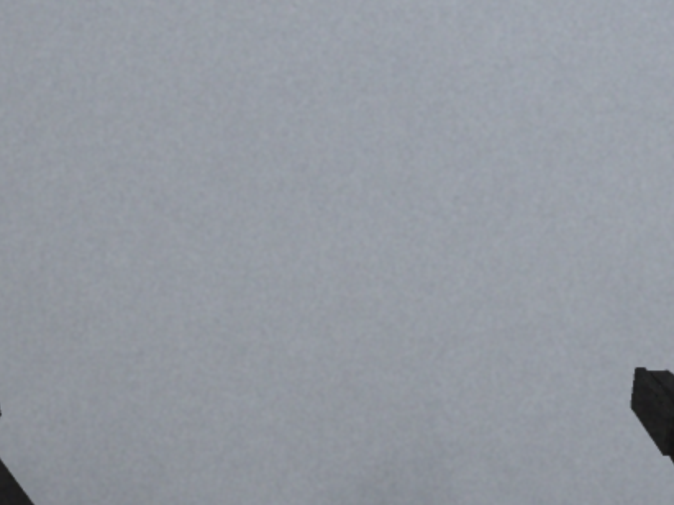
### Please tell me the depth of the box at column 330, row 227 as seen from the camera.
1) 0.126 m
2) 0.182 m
2

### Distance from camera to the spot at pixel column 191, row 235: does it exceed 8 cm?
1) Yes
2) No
1

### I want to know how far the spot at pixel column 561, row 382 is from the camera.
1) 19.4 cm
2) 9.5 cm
1

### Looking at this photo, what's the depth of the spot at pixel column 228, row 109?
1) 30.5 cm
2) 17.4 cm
2

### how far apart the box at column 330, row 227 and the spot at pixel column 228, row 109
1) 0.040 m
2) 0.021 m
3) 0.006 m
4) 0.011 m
1

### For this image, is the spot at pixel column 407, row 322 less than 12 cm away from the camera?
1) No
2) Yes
1

